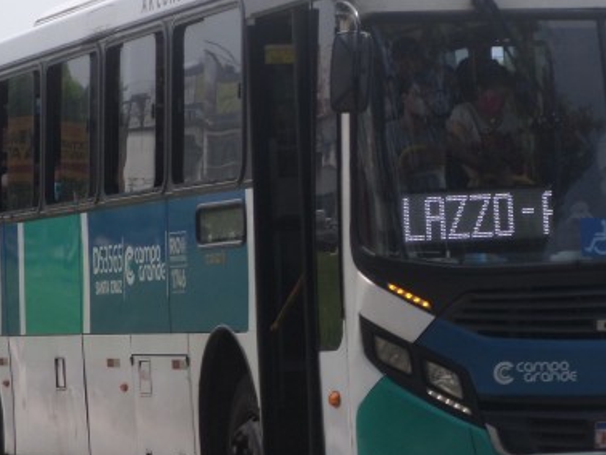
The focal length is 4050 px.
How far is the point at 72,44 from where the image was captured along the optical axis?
26485 mm

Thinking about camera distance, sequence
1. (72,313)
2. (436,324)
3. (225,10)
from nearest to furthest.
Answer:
1. (436,324)
2. (225,10)
3. (72,313)

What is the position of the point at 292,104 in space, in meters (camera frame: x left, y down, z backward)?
(0.05, -0.62, -20.35)

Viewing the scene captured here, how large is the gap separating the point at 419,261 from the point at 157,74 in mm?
5601

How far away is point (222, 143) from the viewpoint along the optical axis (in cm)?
2147

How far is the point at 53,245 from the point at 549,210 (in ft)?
29.6

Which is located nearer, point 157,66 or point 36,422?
point 157,66

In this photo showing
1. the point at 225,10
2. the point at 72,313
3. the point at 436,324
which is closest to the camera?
the point at 436,324

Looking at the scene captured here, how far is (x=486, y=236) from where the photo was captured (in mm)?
18226

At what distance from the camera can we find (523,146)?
18.5 meters

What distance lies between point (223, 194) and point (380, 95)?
10.1ft

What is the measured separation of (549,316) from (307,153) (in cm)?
188

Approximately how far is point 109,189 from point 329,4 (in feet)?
19.6

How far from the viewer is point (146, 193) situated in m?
23.5

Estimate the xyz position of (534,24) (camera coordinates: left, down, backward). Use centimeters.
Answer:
(-107, -94, -1872)

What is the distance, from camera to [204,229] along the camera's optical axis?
21.9m

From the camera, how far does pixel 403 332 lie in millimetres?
18043

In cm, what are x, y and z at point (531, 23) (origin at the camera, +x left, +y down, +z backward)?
(-106, -95, -1870)

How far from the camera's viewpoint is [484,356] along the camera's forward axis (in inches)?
708

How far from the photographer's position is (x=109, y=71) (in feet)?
82.6

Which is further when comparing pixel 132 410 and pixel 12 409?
pixel 12 409

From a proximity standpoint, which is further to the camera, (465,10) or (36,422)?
(36,422)

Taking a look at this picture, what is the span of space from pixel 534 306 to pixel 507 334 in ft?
0.66
